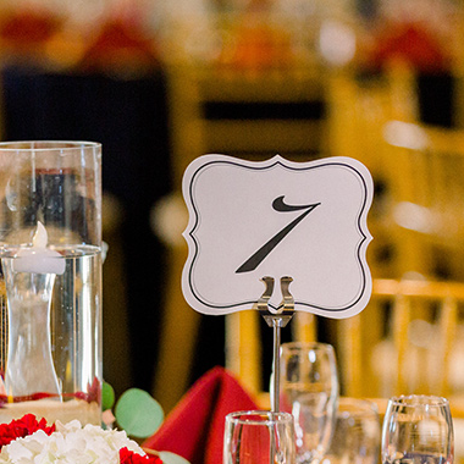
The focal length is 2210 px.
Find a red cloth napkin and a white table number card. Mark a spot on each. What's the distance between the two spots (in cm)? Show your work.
Red cloth napkin: at (204, 429), depth ≈ 212.0 cm
White table number card: at (276, 233), depth ≈ 177.1 cm
Offset across the image ≈ 16.6 cm
Depth offset = 212.0 − 177.1 = 34.9 cm
Straight-line distance = √(offset across the image² + depth offset²) = √(16.6² + 34.9²) = 38.6 cm
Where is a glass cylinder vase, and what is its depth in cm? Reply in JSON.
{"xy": [43, 276], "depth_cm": 182.2}
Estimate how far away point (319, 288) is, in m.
1.771
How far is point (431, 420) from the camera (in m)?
1.831
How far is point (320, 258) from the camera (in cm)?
176.5
